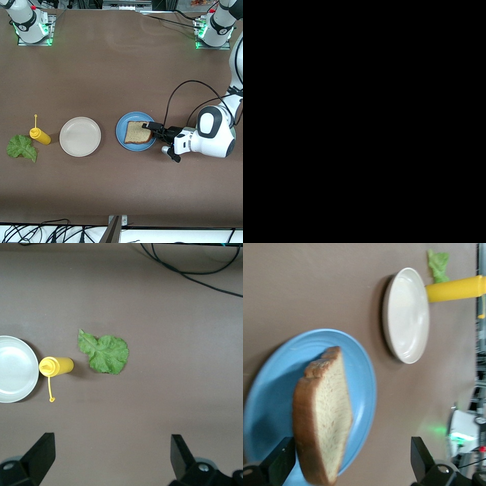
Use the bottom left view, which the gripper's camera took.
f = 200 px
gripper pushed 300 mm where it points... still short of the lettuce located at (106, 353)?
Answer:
Yep
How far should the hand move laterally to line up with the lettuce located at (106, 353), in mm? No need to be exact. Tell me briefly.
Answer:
For the lettuce located at (106, 353): 47 mm left.
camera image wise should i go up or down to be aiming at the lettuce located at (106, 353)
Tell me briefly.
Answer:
Up, in its own frame.
